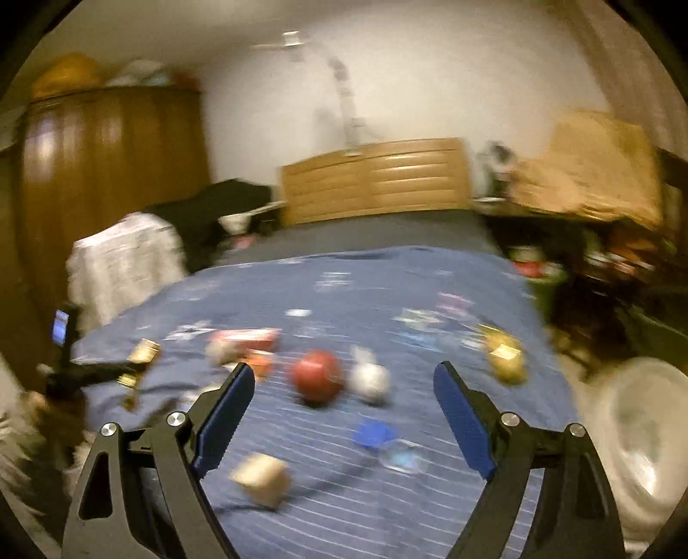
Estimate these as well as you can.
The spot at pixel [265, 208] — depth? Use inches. 74.9in
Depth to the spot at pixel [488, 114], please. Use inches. 53.4in
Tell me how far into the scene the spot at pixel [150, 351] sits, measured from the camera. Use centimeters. 31.1cm
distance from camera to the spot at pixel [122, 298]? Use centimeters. 113.4cm
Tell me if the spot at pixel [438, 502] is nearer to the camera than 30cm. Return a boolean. True
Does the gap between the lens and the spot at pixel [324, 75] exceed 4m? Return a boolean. False
